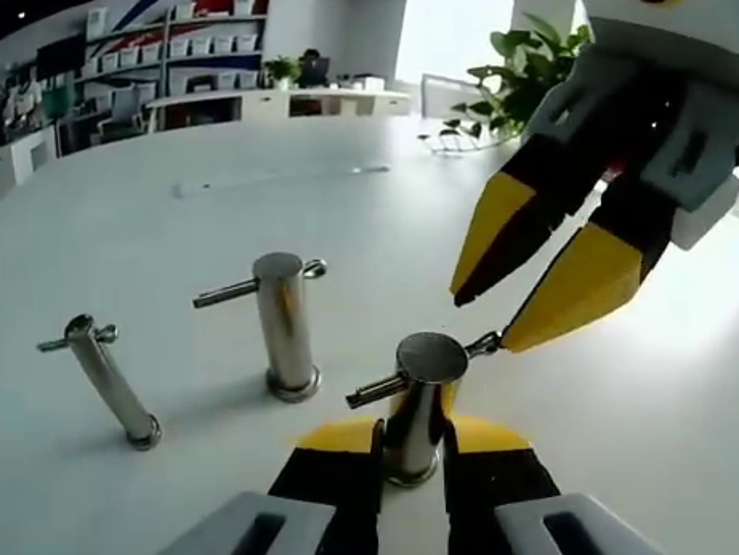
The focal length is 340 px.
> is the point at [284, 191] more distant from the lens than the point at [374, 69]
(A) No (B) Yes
A
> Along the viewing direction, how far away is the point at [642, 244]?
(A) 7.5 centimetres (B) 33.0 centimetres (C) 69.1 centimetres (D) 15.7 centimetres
A
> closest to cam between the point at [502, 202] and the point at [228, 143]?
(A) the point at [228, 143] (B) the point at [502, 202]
B
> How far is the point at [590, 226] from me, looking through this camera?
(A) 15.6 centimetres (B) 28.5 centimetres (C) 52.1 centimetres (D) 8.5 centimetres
D
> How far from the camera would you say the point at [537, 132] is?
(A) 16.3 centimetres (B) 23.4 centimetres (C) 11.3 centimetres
C
